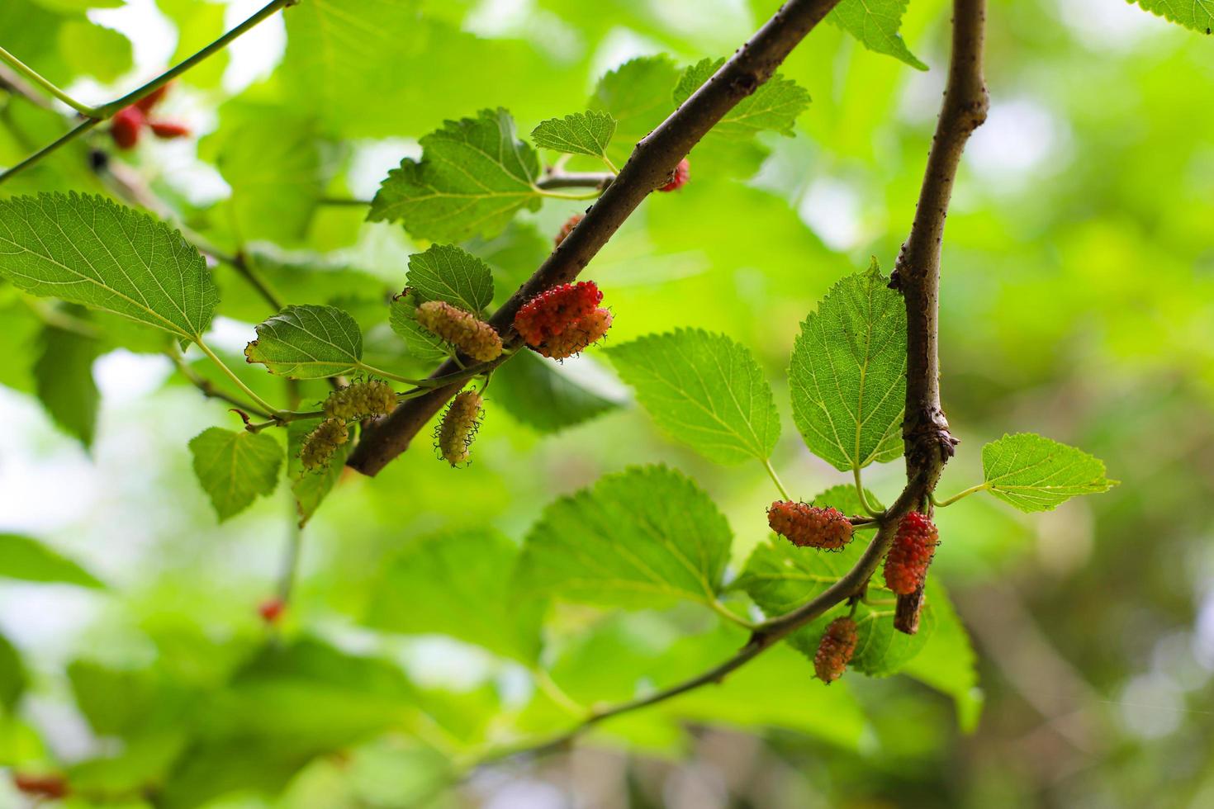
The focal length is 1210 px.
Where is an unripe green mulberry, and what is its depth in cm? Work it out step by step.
Location: (460, 330)
Endpoints: (419, 305), (500, 353)
Apparent size = √((500 − 419)² + (353 − 305)²) = 94 px
Actual size ≈ 1.9 cm
Depth = focal length × actual size ÷ apparent size = 1210 × 1.9 ÷ 94 = 24.5 cm
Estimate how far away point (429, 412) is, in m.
0.268
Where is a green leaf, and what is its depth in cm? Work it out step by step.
Location: (851, 372)
Endpoints: (844, 470), (873, 261)
Apparent size = √((873 − 844)² + (470 − 261)²) = 211 px
Actual size ≈ 4.5 cm
Depth = focal length × actual size ÷ apparent size = 1210 × 4.5 ÷ 211 = 25.8 cm
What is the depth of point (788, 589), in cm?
30.1
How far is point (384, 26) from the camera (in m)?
0.354
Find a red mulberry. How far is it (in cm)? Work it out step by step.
Location: (563, 319)
Endpoints: (519, 333), (609, 309)
Apparent size = √((609 − 519)² + (333 − 309)²) = 93 px
Actual size ≈ 1.8 cm
Depth = focal length × actual size ÷ apparent size = 1210 × 1.8 ÷ 93 = 23.4 cm
